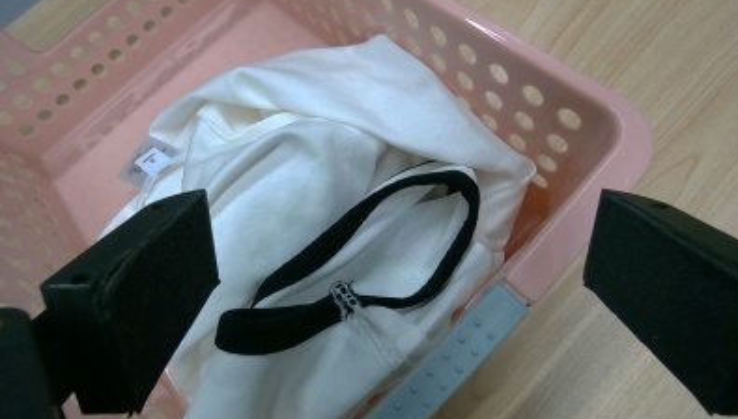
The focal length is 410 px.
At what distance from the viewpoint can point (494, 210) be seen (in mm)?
171

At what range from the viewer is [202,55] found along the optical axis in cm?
27.8

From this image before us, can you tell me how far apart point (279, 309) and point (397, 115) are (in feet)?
0.308

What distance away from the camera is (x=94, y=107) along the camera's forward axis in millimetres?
277

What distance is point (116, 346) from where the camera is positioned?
61 mm

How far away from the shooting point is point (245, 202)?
15.6cm

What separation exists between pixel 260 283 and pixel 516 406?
0.119 metres

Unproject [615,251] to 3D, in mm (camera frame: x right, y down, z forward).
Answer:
(51, 9, 83)

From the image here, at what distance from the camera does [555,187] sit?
172mm

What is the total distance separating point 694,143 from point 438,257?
13.9 centimetres

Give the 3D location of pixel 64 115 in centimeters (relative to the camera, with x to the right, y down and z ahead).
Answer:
(-20.7, -6.4, 26.8)

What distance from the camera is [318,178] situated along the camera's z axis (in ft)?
0.527

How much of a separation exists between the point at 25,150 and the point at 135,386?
28.6 cm

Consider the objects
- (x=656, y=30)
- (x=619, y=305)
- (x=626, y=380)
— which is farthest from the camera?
(x=656, y=30)

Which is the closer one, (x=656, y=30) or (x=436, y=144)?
(x=436, y=144)

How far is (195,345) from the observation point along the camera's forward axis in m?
0.153

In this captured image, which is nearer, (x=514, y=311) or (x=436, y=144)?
(x=514, y=311)
